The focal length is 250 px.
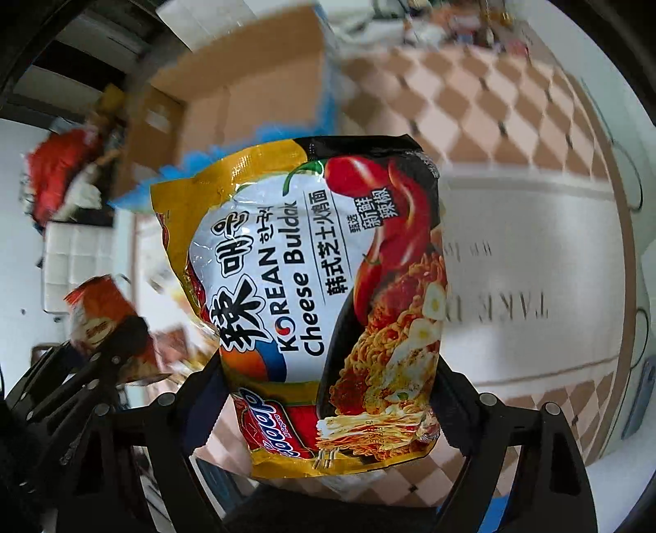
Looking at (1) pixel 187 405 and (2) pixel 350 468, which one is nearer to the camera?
(1) pixel 187 405

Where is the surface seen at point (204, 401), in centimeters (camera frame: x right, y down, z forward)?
(-4.4, 4.3, 7.4)

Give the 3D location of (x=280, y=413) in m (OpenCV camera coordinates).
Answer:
(-0.019, 0.052, 0.087)

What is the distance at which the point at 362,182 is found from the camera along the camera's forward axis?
0.265 feet

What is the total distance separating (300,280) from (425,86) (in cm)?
31.7

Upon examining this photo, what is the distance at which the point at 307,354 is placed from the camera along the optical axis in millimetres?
82

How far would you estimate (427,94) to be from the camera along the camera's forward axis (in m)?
0.233

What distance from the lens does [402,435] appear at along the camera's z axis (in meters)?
0.095

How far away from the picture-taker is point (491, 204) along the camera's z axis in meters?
0.219

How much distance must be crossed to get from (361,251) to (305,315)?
2.7cm

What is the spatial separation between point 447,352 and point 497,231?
0.138m

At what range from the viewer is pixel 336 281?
0.080m

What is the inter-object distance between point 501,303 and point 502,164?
0.501 feet

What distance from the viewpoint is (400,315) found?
0.082 metres

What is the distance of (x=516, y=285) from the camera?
21.1 centimetres

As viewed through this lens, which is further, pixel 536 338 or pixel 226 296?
pixel 536 338

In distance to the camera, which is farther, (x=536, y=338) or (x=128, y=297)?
(x=128, y=297)
